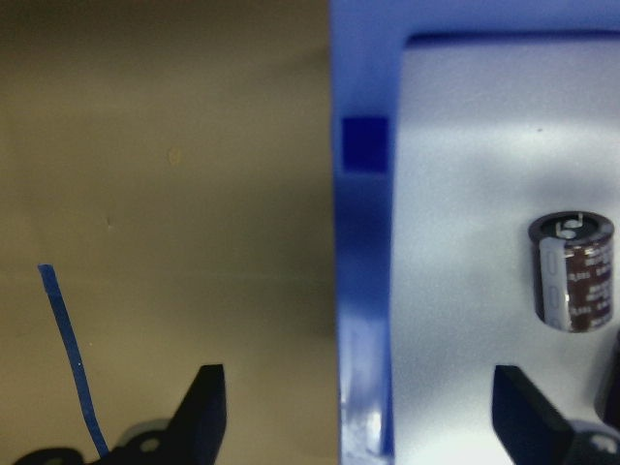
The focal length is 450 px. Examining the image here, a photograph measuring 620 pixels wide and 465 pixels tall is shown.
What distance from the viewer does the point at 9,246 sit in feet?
0.839

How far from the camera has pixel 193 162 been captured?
0.736ft

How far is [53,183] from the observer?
237mm

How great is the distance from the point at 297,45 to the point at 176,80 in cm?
5.9

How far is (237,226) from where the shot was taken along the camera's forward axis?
237 millimetres

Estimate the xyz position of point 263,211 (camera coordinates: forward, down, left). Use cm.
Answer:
(23.2, -1.1, 2.6)

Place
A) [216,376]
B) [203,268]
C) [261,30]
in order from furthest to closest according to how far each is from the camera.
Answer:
[203,268]
[261,30]
[216,376]

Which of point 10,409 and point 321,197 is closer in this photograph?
point 321,197

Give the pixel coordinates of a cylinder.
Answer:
(572, 274)

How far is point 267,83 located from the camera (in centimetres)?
20.4

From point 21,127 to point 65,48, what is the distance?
4.8 cm

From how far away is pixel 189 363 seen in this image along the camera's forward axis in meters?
0.278

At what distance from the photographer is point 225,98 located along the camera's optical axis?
8.24 inches

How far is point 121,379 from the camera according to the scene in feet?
0.946

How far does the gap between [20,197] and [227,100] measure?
13.0 centimetres

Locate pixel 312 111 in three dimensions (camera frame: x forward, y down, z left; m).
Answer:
(0.207, -0.056, 0.001)

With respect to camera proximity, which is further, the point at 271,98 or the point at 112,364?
the point at 112,364

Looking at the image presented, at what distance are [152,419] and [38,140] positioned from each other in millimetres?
188
